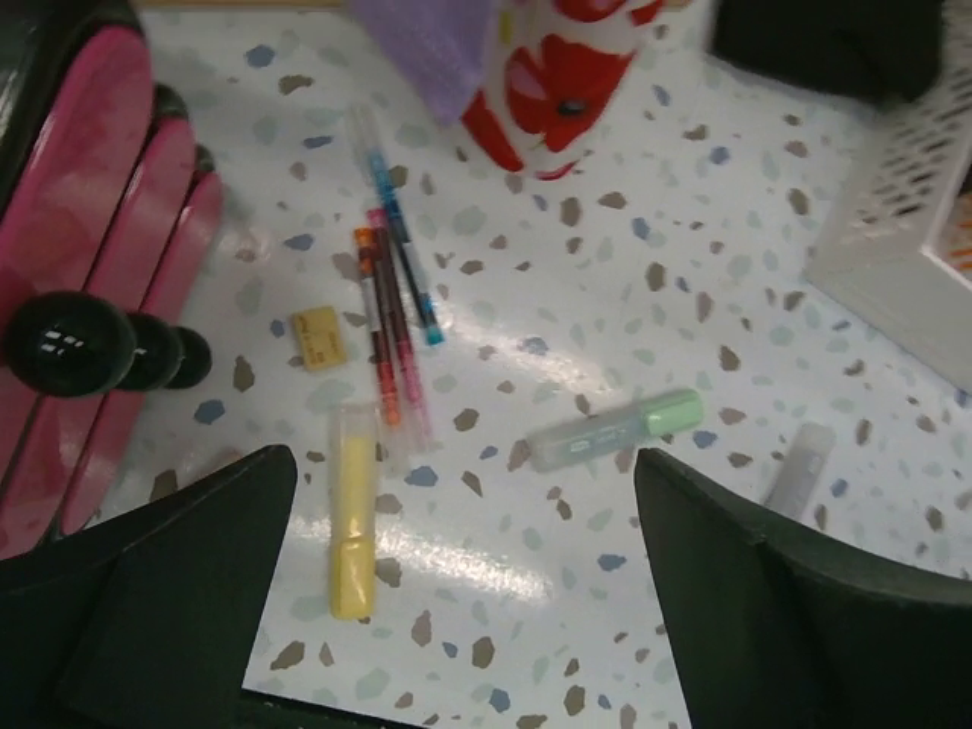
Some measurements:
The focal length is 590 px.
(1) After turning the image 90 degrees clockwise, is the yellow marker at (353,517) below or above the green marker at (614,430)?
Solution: Above
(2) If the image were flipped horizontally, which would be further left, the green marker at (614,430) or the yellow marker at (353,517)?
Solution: The green marker
